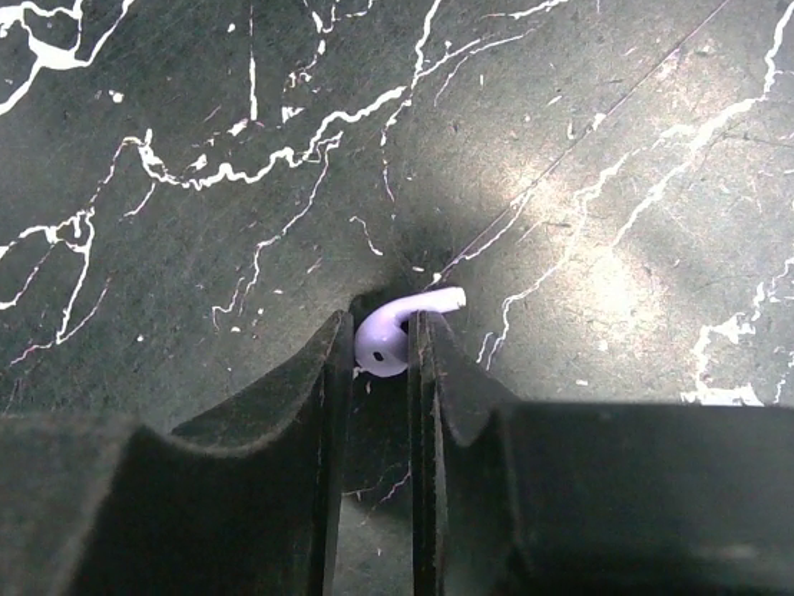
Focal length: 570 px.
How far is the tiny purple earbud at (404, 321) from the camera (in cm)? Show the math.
Real size ≈ 2.9 cm
Edge pixels: (361, 370), (433, 291)
Size in the image = √((433 − 361)² + (370 − 291)²) = 107 px
Distance from the camera = focal length × real size ÷ size in the image = 570 × 2.9 ÷ 107 = 15.4 cm
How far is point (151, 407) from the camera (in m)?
0.164
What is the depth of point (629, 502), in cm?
3.1
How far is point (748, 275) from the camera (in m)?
0.145
